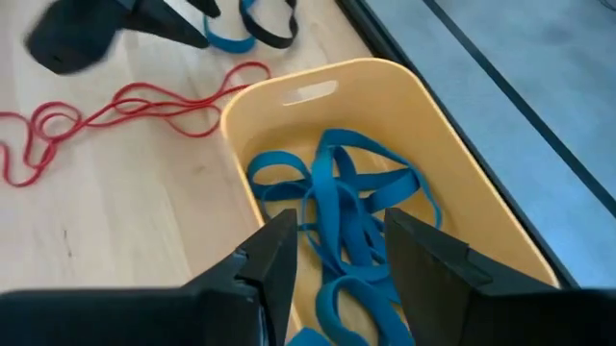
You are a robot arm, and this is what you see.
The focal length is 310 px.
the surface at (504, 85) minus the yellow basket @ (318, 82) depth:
1368 mm.
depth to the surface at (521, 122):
1502 mm.
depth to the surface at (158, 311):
34 mm.
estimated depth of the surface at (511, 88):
1583 mm.
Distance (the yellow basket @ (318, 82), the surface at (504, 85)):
1740 mm.
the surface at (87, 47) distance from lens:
187 mm.
